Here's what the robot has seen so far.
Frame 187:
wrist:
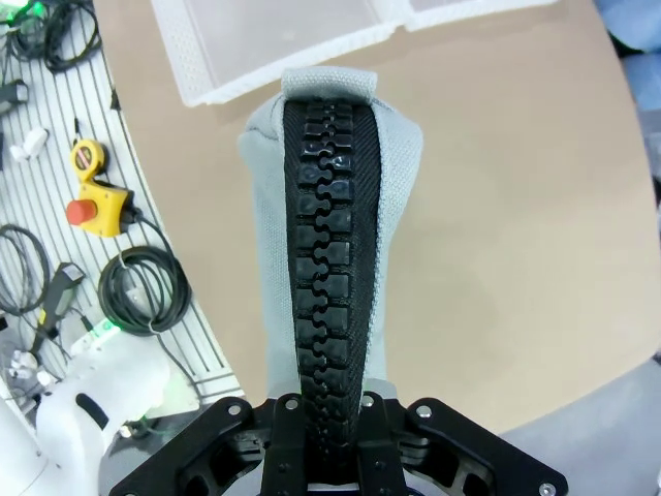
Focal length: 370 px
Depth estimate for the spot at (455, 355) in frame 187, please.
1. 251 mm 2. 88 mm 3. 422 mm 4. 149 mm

3

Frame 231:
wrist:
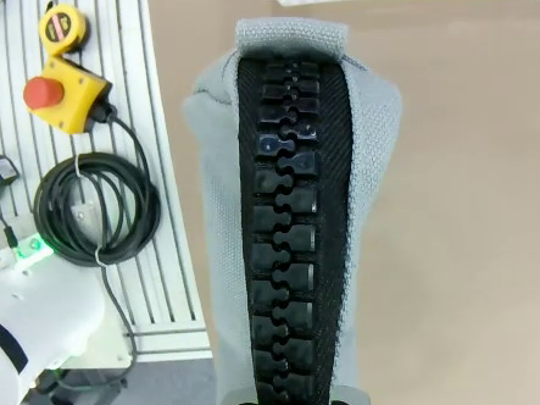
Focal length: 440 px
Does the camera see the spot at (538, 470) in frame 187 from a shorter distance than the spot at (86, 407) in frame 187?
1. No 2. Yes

2

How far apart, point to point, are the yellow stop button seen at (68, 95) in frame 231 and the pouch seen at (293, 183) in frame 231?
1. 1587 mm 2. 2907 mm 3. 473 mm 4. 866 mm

3

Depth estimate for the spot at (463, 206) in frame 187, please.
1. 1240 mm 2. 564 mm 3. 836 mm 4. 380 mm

4

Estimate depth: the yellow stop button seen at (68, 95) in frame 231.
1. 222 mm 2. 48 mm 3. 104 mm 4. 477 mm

4

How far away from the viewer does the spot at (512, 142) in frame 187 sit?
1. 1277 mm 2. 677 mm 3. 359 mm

3

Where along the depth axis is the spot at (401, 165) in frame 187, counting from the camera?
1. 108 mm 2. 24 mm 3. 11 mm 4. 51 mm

1

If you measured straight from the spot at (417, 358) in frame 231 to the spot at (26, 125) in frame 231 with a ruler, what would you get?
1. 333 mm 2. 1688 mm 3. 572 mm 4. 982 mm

3

